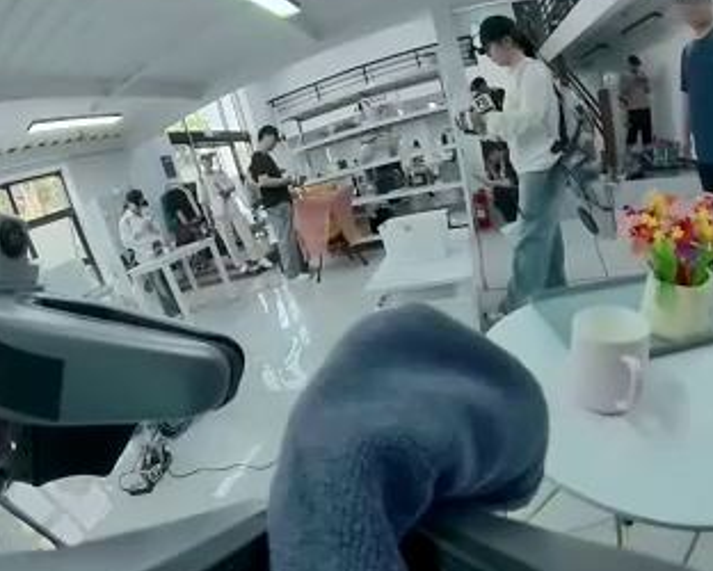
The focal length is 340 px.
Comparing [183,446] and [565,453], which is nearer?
[565,453]

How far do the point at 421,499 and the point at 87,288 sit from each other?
95.55 inches

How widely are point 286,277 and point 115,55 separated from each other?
267.5 cm

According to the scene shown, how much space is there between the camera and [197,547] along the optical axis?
58 mm

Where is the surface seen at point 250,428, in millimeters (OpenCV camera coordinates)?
(-484, 648, 1443)

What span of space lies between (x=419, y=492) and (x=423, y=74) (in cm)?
407.9

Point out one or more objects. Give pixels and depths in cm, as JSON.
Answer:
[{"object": "mug", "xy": [606, 357], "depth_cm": 29.4}, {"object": "blue-grey cloth", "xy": [371, 432], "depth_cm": 7.0}]

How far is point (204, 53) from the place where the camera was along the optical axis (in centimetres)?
305.1

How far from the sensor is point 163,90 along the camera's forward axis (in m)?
3.38

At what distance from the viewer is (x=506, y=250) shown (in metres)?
2.86

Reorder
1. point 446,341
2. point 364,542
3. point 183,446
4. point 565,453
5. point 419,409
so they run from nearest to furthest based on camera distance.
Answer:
point 364,542 < point 419,409 < point 446,341 < point 565,453 < point 183,446

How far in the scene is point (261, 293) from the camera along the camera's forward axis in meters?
3.29

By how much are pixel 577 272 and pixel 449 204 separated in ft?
5.99

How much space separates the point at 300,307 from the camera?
2.70m

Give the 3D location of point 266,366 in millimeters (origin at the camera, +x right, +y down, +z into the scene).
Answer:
(-535, 477, 1961)

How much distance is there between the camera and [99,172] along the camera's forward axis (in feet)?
12.69

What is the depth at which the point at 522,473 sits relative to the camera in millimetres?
94

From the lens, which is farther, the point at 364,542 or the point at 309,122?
the point at 309,122
